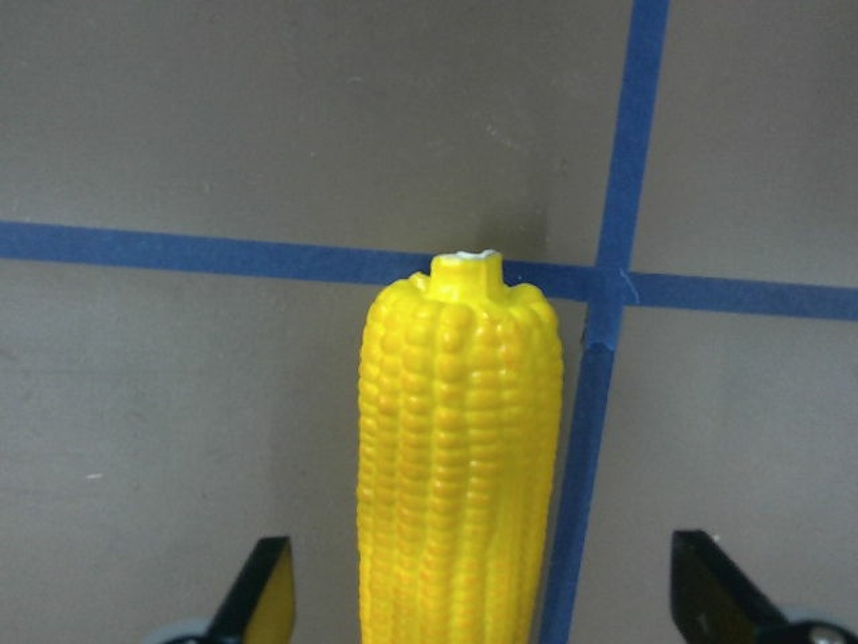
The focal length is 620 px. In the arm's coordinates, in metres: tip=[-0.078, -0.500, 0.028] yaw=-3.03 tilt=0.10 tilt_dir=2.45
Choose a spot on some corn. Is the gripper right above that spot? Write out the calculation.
Corn: at (460, 385)
Going straight down, the gripper lands at: (478, 548)
Error right in the picture ~ -0.006 m
Error up in the picture ~ 0.048 m
Picture right, in the arm's axes = (cos(yaw), sin(yaw)) = (cos(-3.03), sin(-3.03)) = (-0.994, -0.111)
Picture up, in the arm's axes = (-sin(yaw), cos(yaw)) = (0.111, -0.994)
Move = error right * picture right + error up * picture up = -0.006 * (-0.994, -0.111) + 0.048 * (0.111, -0.994) = (0.011, -0.047) m
Goal = tip + move = (-0.078, -0.500) + (0.011, -0.047) = (-0.067, -0.547) m
Length of the move = sqrt(0.011**2 + (-0.047)**2) = 0.048 m
Lined up (within 0.02 m)? 0.048 >= 0.02, so no
